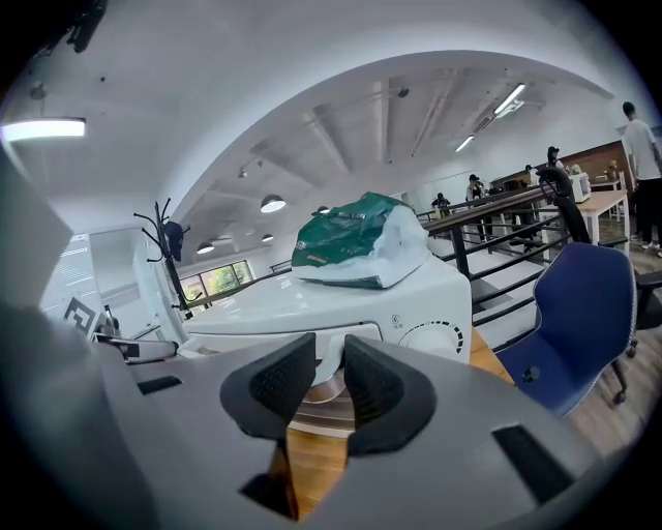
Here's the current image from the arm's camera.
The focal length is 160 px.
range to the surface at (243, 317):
14.2 centimeters.
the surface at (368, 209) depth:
13.8 centimeters.
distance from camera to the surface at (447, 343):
8.2 centimeters.
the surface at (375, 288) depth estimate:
10.7 centimeters.
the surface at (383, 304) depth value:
9.6 centimeters.
